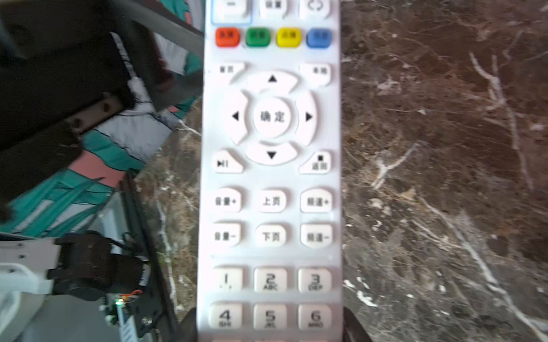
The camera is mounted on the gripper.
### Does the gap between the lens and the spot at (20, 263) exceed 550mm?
nope

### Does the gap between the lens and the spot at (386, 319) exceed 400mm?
nope

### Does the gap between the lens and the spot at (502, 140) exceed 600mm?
nope

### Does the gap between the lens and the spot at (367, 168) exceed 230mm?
yep

